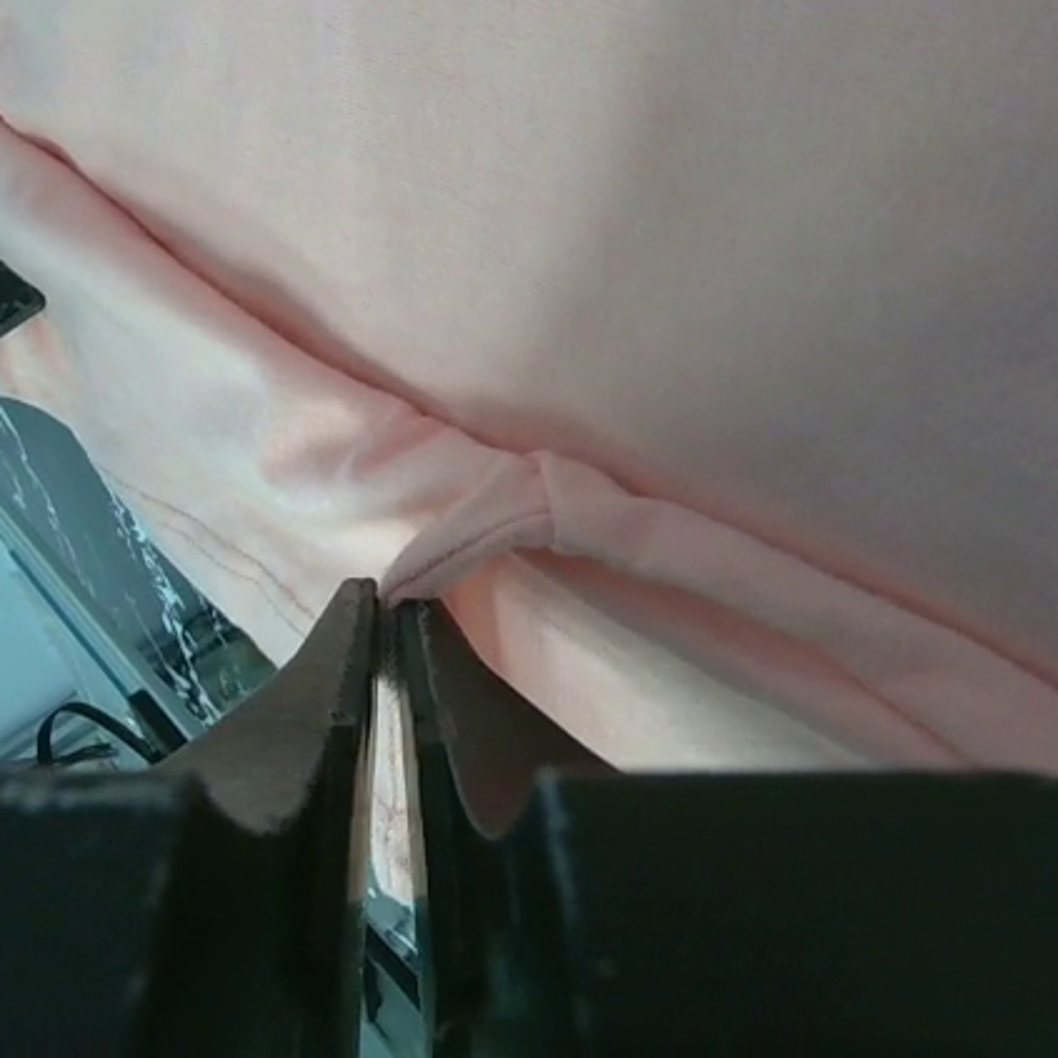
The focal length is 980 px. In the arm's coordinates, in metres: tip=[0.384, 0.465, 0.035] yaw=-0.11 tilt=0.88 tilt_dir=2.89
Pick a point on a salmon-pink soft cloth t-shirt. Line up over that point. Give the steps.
Salmon-pink soft cloth t-shirt: pixel (646, 258)
Going straight down, the gripper lands at: (469, 540)
Offset right in the image ≈ 0.024 m
Offset up in the image ≈ 0.064 m
Image right, in the arm's axes = (cos(yaw), sin(yaw)) = (cos(-0.11), sin(-0.11)) = (0.994, -0.110)
Image up, in the arm's axes = (-sin(yaw), cos(yaw)) = (0.110, 0.994)
Move = offset right · image right + offset up · image up = 0.024 · (0.994, -0.110) + 0.064 · (0.110, 0.994) = (0.031, 0.061) m
New position = tip + move = (0.384, 0.465) + (0.031, 0.061) = (0.415, 0.526) m
Length of the move = √(0.031² + 0.061²) = 0.068 m
Already lined up (within 0.02 m)? 0.068 ≥ 0.02, so no
